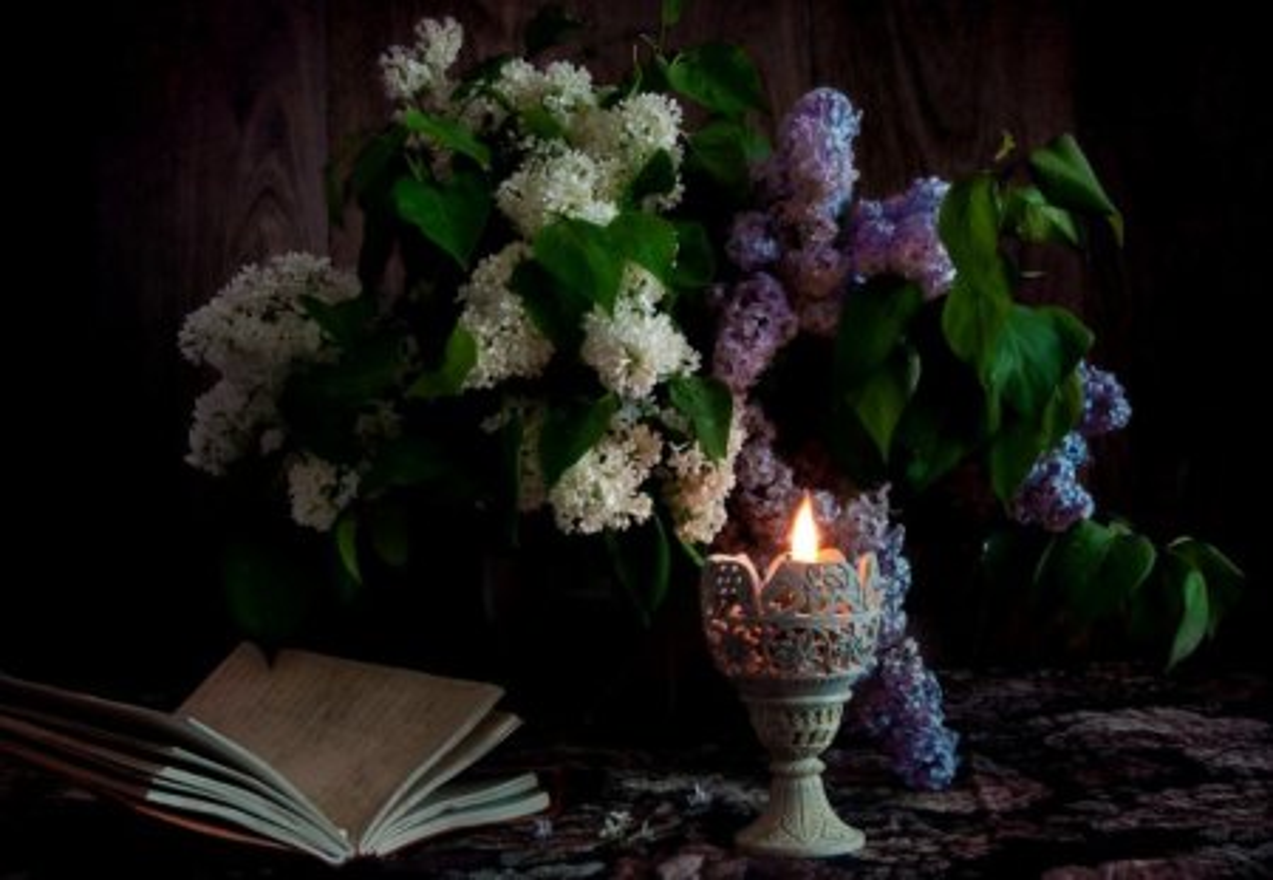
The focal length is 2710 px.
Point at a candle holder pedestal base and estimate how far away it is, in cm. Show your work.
Position in the image: (799, 771)
Endpoints: (796, 683), (801, 855)
Apparent span = sqrt((801 - 796)^2 + (855 - 683)^2) = 172 px
True span: about 8.3 cm
Distance = focal length * true span / apparent span = 2710 * 8.3 / 172 = 130.8 cm
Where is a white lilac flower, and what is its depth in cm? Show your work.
Position in the image: (256, 352)
Endpoints: (199, 468), (304, 256)
Apparent span = sqrt((304 - 199)^2 + (468 - 256)^2) = 237 px
True span: about 13.0 cm
Distance = focal length * true span / apparent span = 2710 * 13.0 / 237 = 148.6 cm
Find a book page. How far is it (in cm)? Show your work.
Position in the image: (338, 722)
Endpoints: (182, 705), (462, 737)
Apparent span = sqrt((462 - 182)^2 + (737 - 705)^2) = 282 px
True span: about 14.6 cm
Distance = focal length * true span / apparent span = 2710 * 14.6 / 282 = 140.3 cm
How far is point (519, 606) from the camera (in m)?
1.544
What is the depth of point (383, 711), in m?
1.396
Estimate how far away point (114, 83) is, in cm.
181.1
